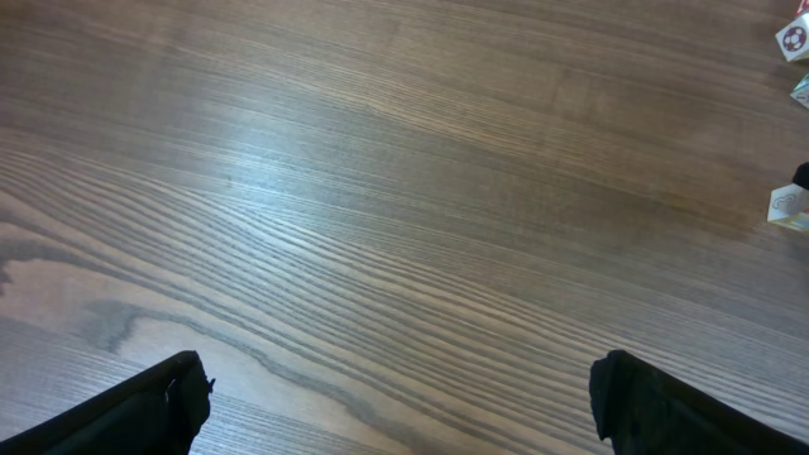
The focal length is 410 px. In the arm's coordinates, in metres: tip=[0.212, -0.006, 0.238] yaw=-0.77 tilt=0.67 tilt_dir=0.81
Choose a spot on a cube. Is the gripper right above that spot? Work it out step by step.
Cube: at (788, 215)
Where the gripper would land: (406, 333)
Error right in the picture ≈ 0.323 m
Error up in the picture ≈ 0.099 m
Picture right, in the arm's axes = (cos(yaw), sin(yaw)) = (cos(-0.77), sin(-0.77)) = (0.718, -0.696)
Picture up, in the arm's axes = (-sin(yaw), cos(yaw)) = (0.696, 0.718)
Move = error right × picture right + error up × picture up = 0.323 × (0.718, -0.696) + 0.099 × (0.696, 0.718) = (0.301, -0.154) m
Goal = tip + move = (0.212, -0.006) + (0.301, -0.154) = (0.513, -0.160) m
Distance to move = √(0.301² + (-0.154)²) = 0.338 m
Lined up (within 0.02 m)? 0.338 ≥ 0.02, so no
